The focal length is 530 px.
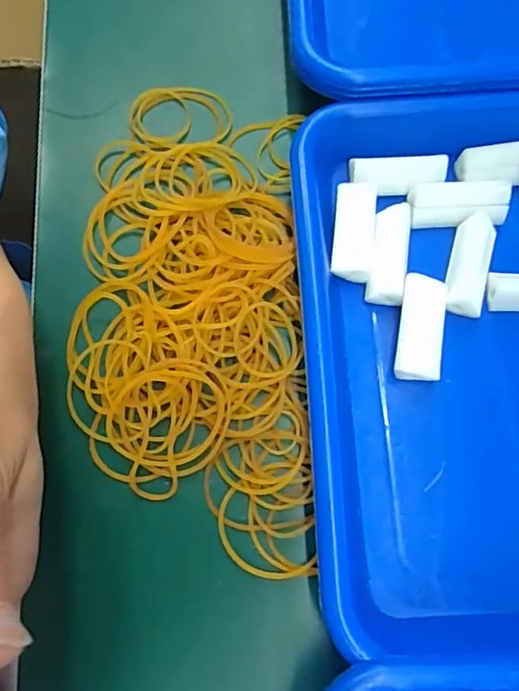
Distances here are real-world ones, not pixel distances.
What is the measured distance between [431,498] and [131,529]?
0.129 metres

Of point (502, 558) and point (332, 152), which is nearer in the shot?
point (502, 558)

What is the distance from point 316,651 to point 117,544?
0.094 metres

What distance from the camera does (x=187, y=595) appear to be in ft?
0.738

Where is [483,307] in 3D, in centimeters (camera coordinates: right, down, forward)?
(10.3, -1.7, 24.2)

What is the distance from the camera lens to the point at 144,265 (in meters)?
0.249

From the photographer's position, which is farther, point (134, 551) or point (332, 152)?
point (332, 152)

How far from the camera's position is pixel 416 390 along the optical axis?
0.235 meters

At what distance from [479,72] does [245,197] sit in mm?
124

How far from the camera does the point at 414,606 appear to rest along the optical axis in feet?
0.682

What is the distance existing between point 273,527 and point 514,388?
0.123 meters

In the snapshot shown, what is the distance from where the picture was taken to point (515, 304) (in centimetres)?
24.0

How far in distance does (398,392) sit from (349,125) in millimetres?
130

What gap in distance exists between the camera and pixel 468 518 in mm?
219

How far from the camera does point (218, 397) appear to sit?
0.747ft

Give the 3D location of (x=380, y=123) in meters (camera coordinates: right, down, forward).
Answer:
(0.059, -0.108, 0.255)

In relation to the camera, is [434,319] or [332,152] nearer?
[434,319]

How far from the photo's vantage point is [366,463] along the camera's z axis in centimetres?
22.3

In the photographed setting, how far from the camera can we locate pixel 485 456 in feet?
0.744

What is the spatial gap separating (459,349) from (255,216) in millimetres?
114

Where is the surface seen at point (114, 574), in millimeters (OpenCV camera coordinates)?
(-62, 98, 224)
